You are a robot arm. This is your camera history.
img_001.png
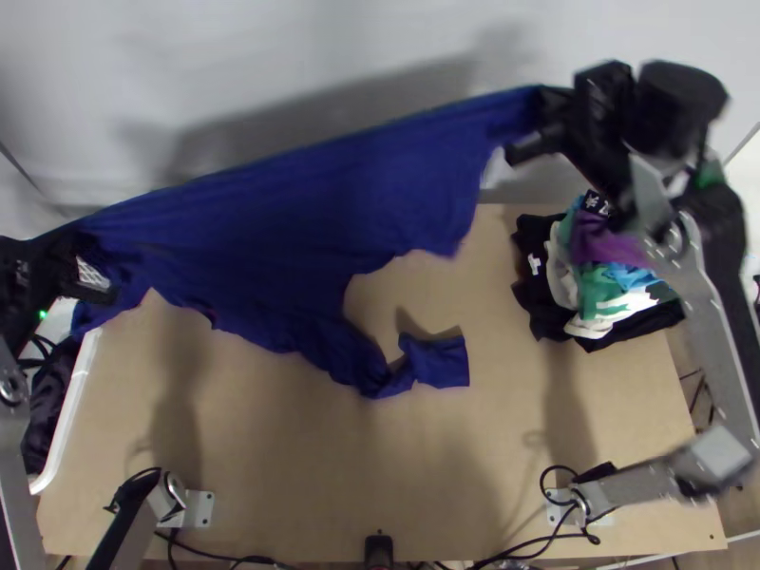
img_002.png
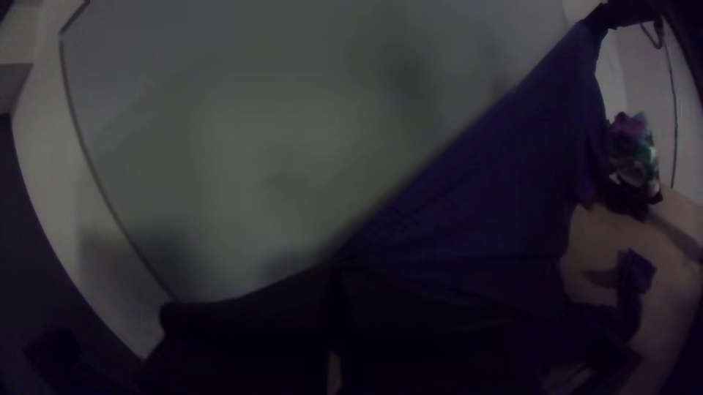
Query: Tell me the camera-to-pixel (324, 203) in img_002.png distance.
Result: 63.9 cm
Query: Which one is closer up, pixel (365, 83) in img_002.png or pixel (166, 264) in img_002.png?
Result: Pixel (365, 83) in img_002.png
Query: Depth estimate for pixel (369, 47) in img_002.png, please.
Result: 52.8 cm
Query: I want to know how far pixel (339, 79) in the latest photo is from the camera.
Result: 54.8 cm
